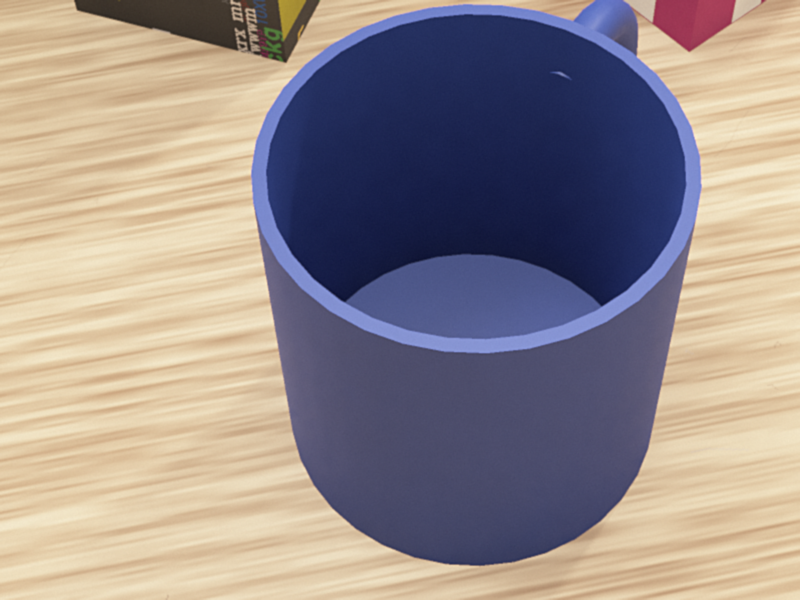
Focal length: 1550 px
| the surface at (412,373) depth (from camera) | 29.2 centimetres |
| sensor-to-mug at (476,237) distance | 39.7 centimetres |
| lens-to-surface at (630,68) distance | 32.2 centimetres |
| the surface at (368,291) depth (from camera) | 39.7 centimetres |
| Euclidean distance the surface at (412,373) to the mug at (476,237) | 11.0 centimetres |
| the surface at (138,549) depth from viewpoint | 36.2 centimetres |
